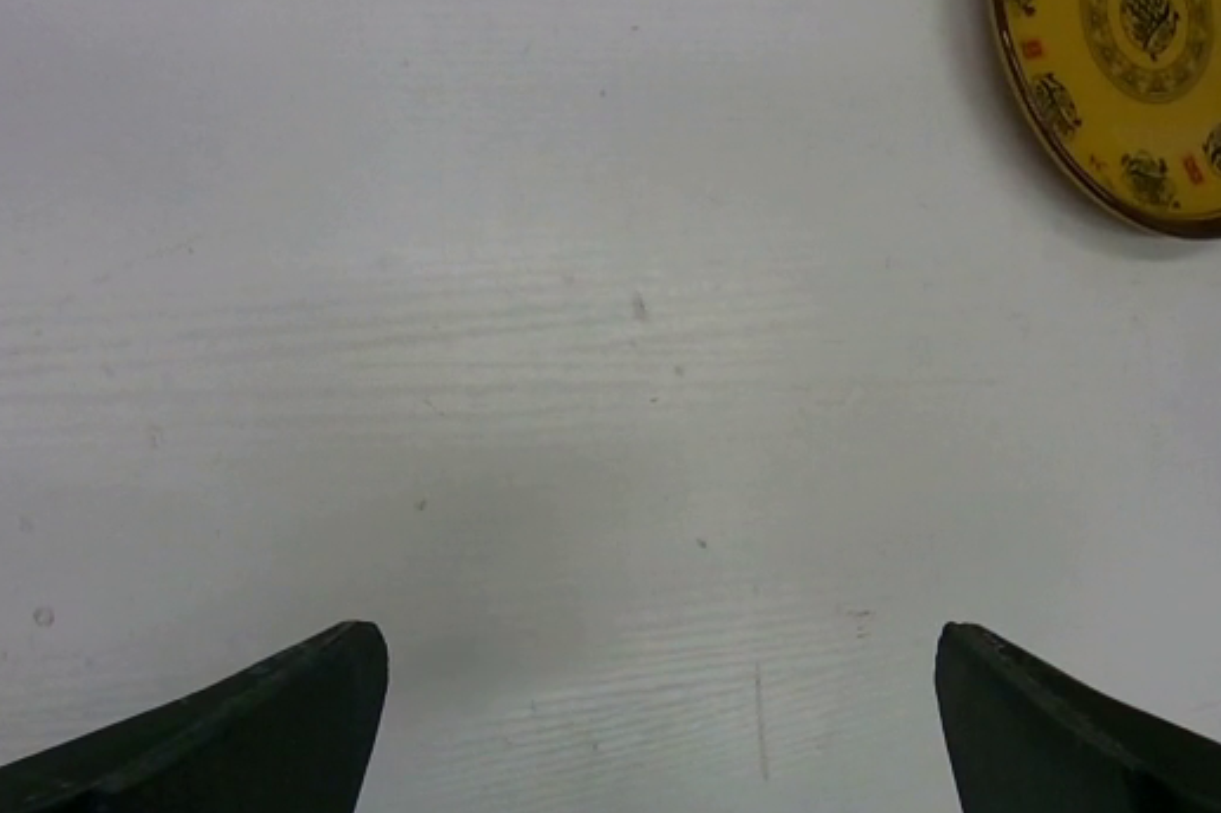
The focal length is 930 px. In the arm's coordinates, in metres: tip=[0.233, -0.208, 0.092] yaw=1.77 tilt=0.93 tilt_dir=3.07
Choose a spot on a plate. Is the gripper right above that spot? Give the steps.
Plate: pixel (1184, 86)
Where the gripper would land: (549, 605)
Error right in the image: about 0.208 m
Error up in the image: about 0.165 m
Image right, in the arm's axes = (cos(yaw), sin(yaw)) = (cos(1.77), sin(1.77)) = (-0.198, 0.980)
Image up, in the arm's axes = (-sin(yaw), cos(yaw)) = (-0.980, -0.198)
Move = error right * image right + error up * image up = 0.208 * (-0.198, 0.980) + 0.165 * (-0.980, -0.198) = (-0.203, 0.171) m
New position = tip + move = (0.233, -0.208) + (-0.203, 0.171) = (0.030, -0.037) m
Length of the move = sqrt((-0.203)^2 + 0.171^2) = 0.265 m
Lined up (within 0.02 m)? 0.265 >= 0.02, so no
